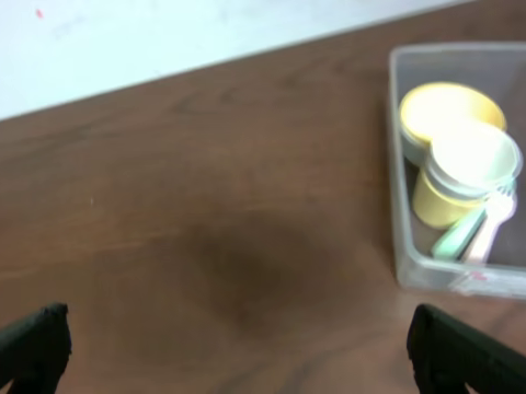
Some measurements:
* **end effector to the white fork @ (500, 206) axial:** 297 millimetres.
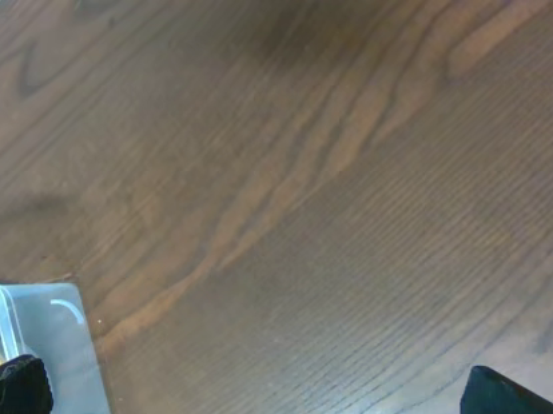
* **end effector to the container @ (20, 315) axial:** 181 millimetres.
